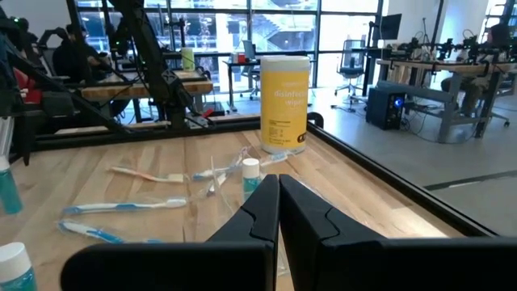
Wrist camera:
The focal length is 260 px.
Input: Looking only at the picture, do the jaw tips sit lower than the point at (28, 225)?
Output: no
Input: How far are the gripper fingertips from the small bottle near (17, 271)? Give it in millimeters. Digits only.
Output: 236
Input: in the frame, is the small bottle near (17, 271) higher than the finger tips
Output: no
